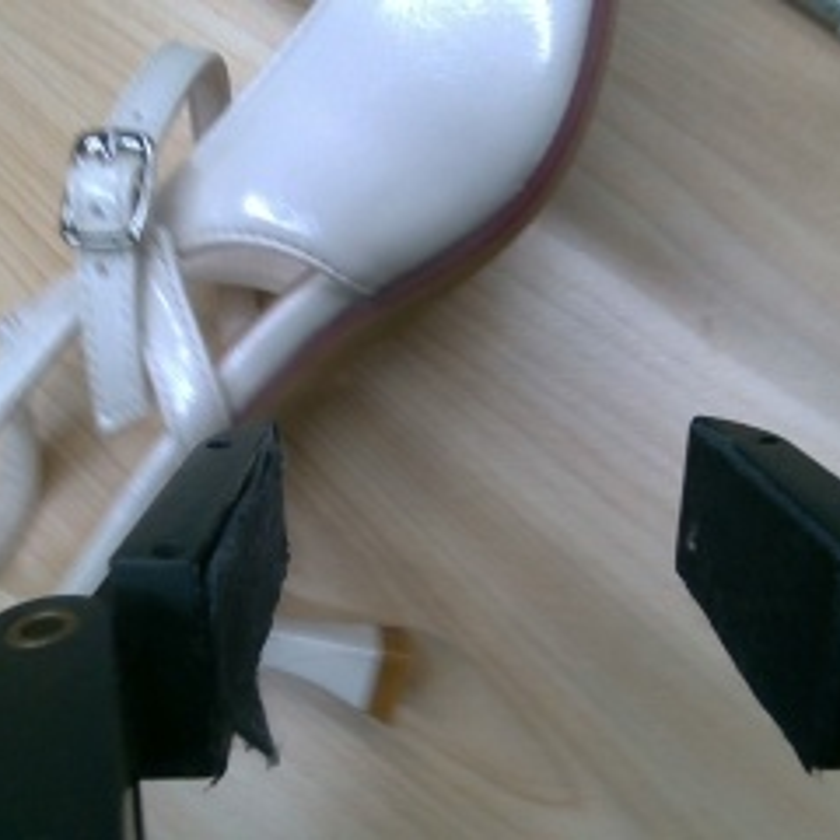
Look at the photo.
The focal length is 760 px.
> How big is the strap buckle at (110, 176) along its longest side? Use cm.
The true length of the strap buckle at (110, 176), not its pixel size, is 1.8 centimetres.
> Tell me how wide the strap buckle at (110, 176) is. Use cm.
The width across the strap buckle at (110, 176) works out to 1.2 centimetres.
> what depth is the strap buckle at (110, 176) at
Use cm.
The depth of the strap buckle at (110, 176) is 10.7 centimetres.
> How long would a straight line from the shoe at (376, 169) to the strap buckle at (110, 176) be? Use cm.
A straight line from the shoe at (376, 169) to the strap buckle at (110, 176) would be 3.8 centimetres long.
